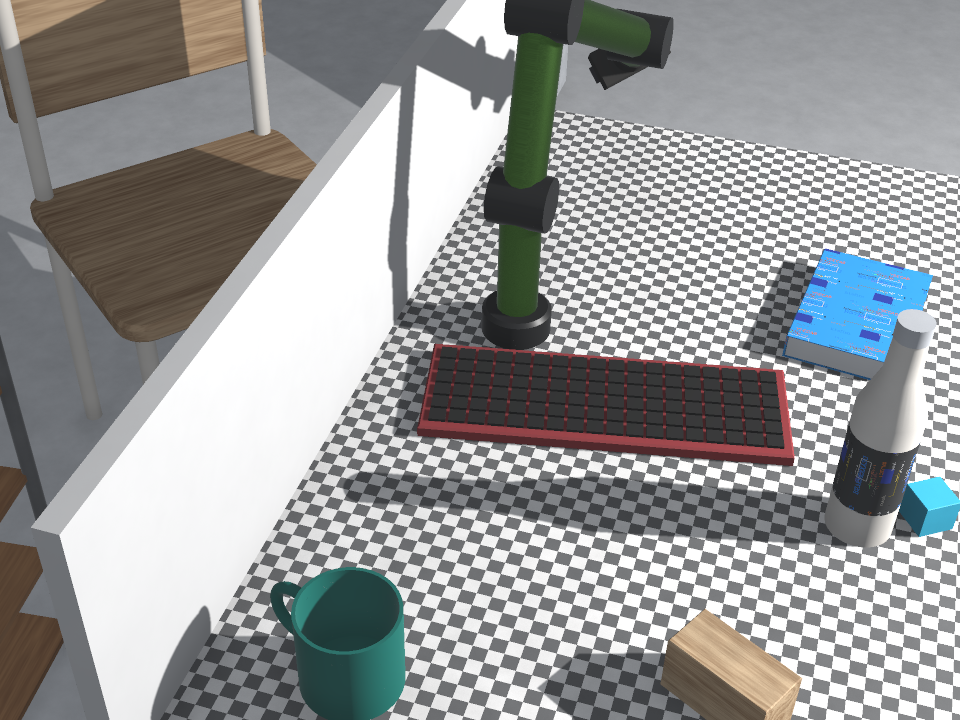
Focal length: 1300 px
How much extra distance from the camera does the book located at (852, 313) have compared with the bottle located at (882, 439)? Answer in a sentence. How much farther the book located at (852, 313) is than the bottle located at (882, 439) from the camera: 0.30 m.
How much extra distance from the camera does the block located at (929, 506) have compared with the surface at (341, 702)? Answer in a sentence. How much farther the block located at (929, 506) is than the surface at (341, 702) from the camera: 0.16 m.
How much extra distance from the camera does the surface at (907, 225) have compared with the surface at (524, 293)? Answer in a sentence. How much farther the surface at (907, 225) is than the surface at (524, 293) from the camera: 0.23 m.
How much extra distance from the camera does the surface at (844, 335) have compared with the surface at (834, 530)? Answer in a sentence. How much farther the surface at (844, 335) is than the surface at (834, 530) from the camera: 0.18 m.
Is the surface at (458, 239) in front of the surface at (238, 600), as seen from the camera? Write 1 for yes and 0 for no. 0
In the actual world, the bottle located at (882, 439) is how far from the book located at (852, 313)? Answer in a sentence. The actual distance between the bottle located at (882, 439) and the book located at (852, 313) is close to 0.33 m.
